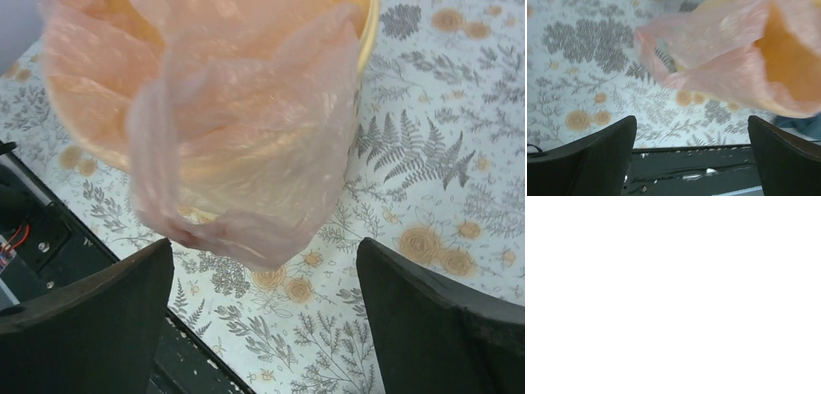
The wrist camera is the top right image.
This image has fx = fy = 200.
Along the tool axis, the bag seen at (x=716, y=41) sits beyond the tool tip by 0.083 meters.
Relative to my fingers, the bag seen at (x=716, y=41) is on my right.
